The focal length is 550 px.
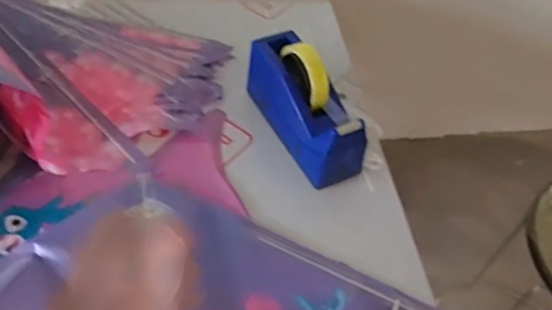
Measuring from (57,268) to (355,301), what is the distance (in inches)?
12.71

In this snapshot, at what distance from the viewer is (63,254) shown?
1.963ft

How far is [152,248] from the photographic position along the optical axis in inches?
23.22

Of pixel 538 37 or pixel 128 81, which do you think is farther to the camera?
pixel 538 37

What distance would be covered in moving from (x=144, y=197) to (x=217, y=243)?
0.363 ft

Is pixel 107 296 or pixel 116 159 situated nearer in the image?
pixel 107 296

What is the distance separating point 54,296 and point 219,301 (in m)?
0.167

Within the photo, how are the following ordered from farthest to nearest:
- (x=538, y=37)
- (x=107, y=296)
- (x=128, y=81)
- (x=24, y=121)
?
1. (x=538, y=37)
2. (x=128, y=81)
3. (x=24, y=121)
4. (x=107, y=296)

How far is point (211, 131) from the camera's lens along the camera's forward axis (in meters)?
0.740

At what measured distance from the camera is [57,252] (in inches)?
23.54

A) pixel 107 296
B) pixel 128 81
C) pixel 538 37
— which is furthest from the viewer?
pixel 538 37

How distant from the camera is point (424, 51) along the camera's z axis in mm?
1296

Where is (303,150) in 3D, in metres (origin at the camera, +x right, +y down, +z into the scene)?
(0.034, -0.005, 0.691)

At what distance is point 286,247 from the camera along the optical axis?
2.089ft

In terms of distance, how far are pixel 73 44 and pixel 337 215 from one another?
43.6cm

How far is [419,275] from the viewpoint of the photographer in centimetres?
62.6

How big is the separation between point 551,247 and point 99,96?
634 mm

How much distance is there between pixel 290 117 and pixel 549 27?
2.735 ft

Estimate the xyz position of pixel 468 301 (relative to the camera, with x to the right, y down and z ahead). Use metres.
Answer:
(0.383, 0.292, 1.087)

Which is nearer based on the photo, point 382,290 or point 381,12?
point 382,290

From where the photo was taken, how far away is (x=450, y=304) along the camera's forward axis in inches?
44.19

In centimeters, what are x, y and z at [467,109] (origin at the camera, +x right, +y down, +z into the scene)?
(47.2, -11.2, 134.5)

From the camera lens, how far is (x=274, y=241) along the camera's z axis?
2.092 feet
